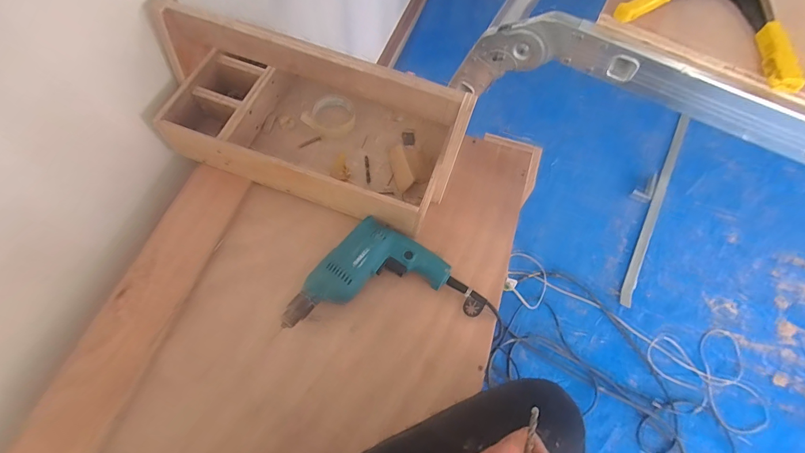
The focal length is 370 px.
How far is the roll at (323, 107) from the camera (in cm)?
70.4
